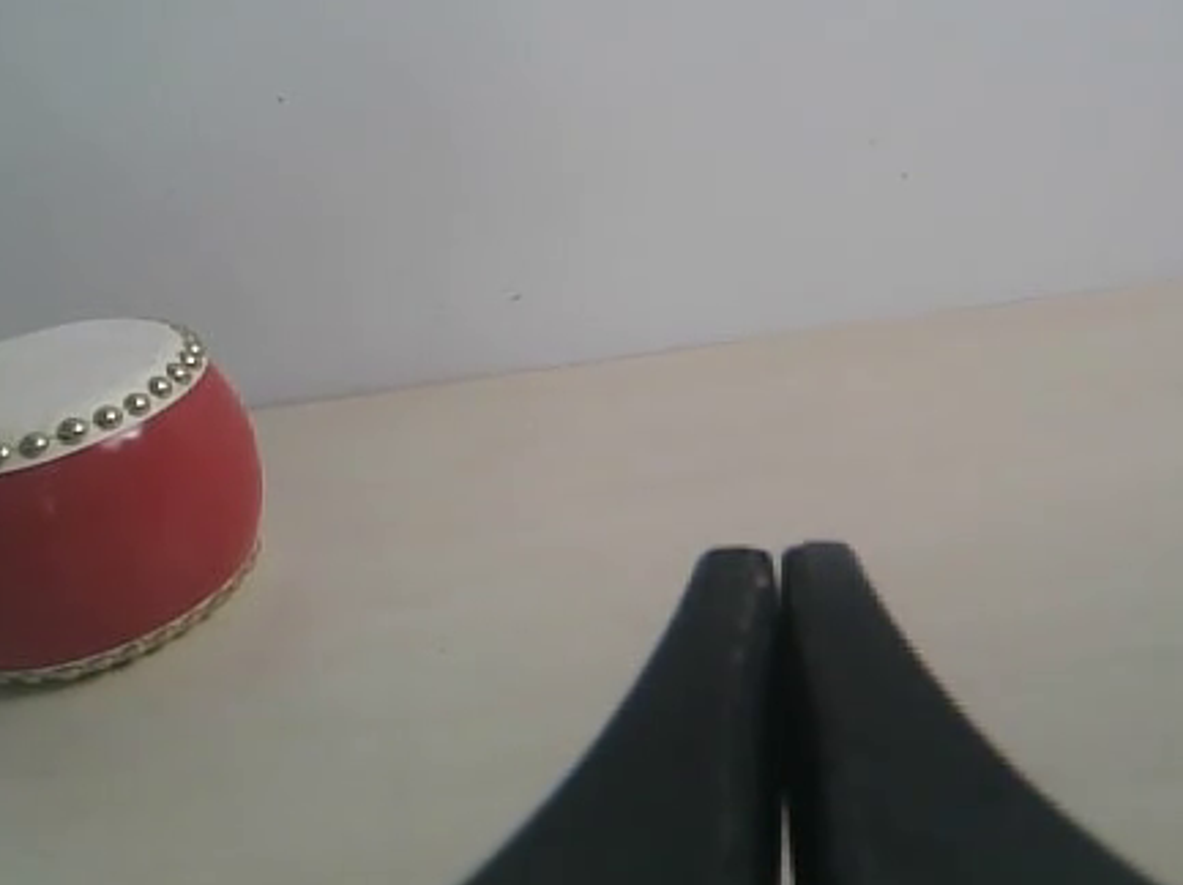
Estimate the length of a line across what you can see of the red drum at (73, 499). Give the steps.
Physical span ≈ 14.2 cm
Opposite edges: (73, 326), (73, 678)
Span in the image = 678 - 326 = 352 px
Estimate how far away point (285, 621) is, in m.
0.53
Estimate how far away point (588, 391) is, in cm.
68.3
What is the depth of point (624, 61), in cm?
64.3
